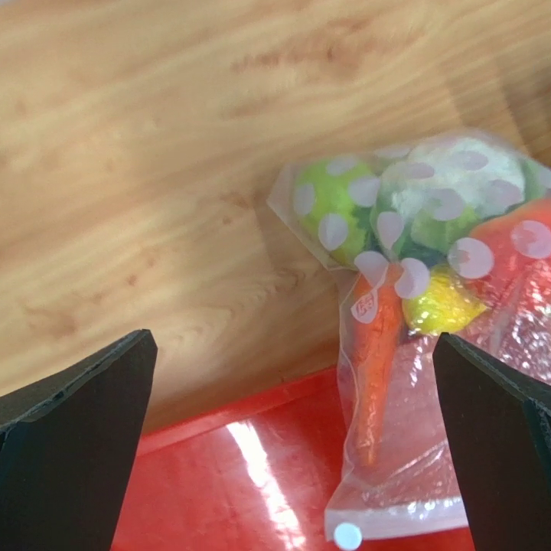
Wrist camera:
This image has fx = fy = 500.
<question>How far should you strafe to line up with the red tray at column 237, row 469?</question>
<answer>left by 5.1 centimetres</answer>
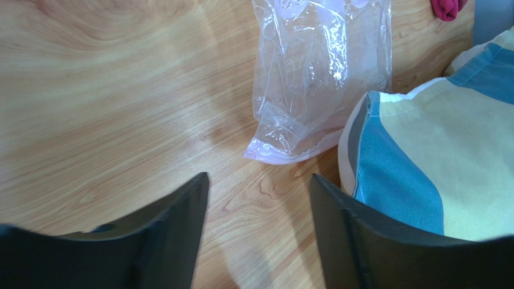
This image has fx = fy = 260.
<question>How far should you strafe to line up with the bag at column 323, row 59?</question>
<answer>right by 6.6 centimetres</answer>
